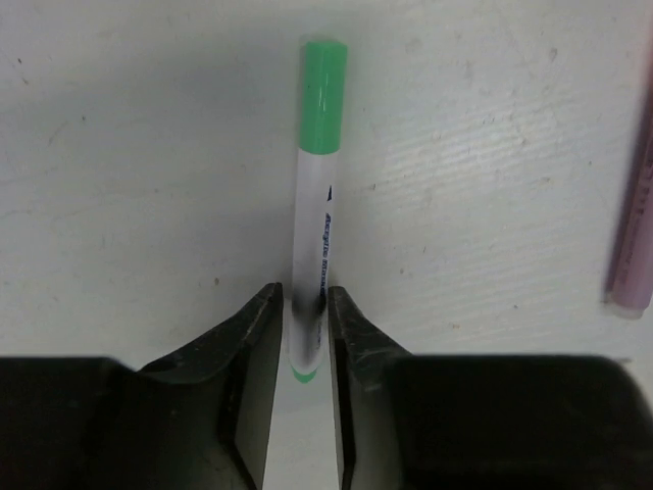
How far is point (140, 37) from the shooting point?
0.382ft

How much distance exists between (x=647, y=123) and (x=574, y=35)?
0.038 m

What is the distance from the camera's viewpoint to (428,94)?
12.2 cm

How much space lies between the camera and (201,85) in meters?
0.122

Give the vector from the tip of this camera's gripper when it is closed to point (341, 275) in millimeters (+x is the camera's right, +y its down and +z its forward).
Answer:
(14, -7, 2)

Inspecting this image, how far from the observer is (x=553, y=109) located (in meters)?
0.123

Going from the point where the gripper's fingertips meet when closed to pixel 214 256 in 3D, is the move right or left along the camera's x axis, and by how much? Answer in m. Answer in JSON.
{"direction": "left", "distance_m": 0.033}

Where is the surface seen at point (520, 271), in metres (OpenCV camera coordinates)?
(0.076, 0.008, 0.149)

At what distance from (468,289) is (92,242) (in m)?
0.142

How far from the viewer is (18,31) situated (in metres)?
0.116

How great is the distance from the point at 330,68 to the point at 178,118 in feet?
0.166

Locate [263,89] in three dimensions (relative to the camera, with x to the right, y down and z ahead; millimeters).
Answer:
(-17, -49, 122)

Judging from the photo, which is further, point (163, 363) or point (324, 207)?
point (324, 207)

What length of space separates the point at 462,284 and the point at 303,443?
0.110 m

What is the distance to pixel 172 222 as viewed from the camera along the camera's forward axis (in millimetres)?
143

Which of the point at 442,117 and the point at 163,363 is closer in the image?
the point at 163,363

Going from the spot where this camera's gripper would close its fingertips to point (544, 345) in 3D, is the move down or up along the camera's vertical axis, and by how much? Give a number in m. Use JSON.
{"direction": "down", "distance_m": 0.023}

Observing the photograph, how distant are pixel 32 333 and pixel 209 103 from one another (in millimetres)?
126

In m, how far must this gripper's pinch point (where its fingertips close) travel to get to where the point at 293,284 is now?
0.005

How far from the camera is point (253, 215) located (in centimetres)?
14.1

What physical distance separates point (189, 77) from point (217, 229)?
0.051m

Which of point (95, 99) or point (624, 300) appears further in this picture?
point (624, 300)

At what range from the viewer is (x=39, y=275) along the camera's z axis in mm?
154

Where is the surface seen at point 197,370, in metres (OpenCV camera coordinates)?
(-0.022, 0.022, 0.072)

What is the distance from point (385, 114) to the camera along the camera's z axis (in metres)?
0.125

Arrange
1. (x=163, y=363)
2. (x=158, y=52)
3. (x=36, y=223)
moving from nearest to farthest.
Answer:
(x=163, y=363) → (x=158, y=52) → (x=36, y=223)

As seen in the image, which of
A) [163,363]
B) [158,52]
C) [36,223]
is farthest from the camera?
[36,223]
